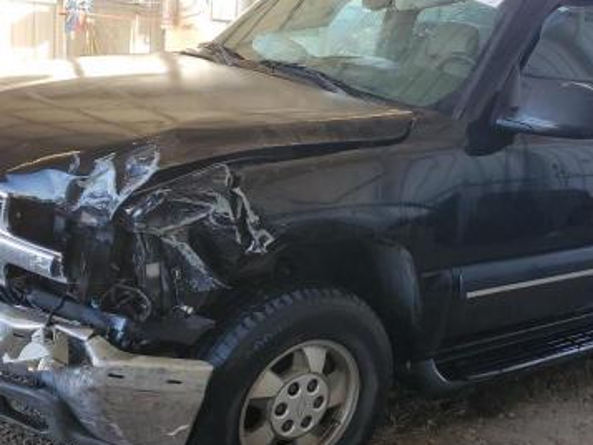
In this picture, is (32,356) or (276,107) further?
(276,107)

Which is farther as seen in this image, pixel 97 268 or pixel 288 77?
pixel 288 77

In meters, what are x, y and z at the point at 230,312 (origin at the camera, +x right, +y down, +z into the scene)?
(-0.20, 0.28, 2.80)

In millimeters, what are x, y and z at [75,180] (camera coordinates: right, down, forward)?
(-614, -117, 2578)

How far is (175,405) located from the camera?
2632mm

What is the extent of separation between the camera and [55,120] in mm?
2890

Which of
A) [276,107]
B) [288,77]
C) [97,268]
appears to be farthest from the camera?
[288,77]

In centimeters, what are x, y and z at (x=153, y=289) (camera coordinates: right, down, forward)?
(-40, 19, 256)

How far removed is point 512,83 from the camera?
3.35 m

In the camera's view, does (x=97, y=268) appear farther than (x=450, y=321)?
No

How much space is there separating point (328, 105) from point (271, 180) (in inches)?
23.0

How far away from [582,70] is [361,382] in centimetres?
161

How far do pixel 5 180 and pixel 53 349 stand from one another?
0.51 m

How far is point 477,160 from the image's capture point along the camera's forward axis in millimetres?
3241

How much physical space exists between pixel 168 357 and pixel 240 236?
408 millimetres

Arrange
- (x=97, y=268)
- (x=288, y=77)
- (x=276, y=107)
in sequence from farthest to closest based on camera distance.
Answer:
(x=288, y=77) > (x=276, y=107) > (x=97, y=268)

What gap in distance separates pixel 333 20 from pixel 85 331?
1972mm

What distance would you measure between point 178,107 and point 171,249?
0.64m

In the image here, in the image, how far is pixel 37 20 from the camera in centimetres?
1156

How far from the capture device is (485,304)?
3.42m

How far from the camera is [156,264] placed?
2553 millimetres

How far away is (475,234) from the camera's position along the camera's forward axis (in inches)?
129

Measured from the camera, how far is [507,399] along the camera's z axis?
164 inches
